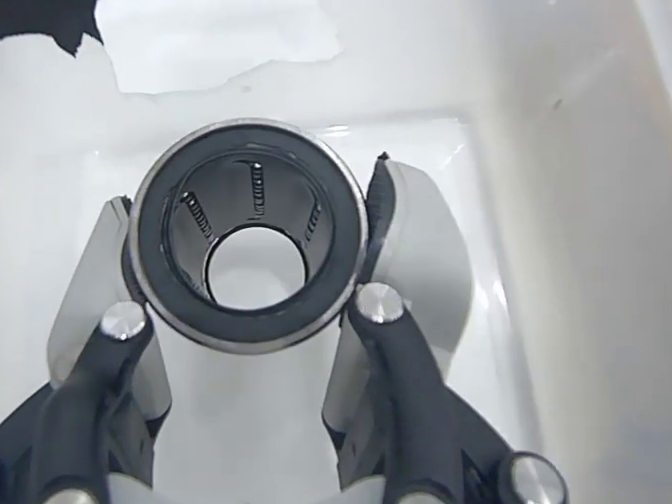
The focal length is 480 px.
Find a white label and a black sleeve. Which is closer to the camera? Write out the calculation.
White label: at (221, 32), depth ≈ 14.8 cm
Black sleeve: at (248, 251), depth ≈ 19.7 cm
Compare the depths: 14.8 < 19.7
Closer: white label
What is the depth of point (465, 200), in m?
0.195
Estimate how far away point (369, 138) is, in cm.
20.7
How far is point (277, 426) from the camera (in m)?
0.177
